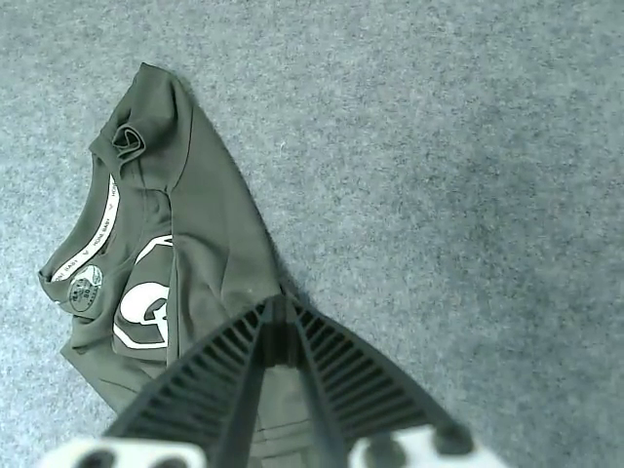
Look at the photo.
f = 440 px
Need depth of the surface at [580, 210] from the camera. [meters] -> ~0.302 m
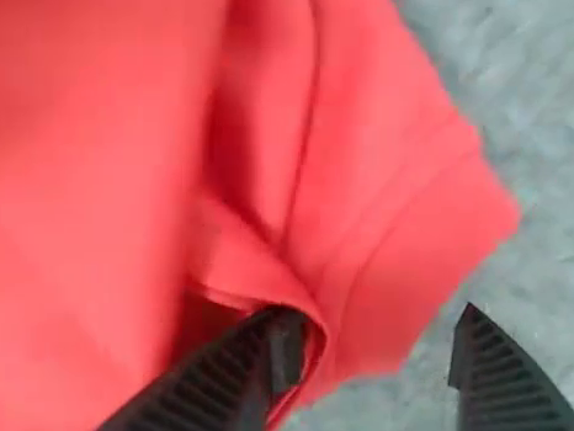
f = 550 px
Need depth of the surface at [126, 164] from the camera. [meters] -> ~0.121 m
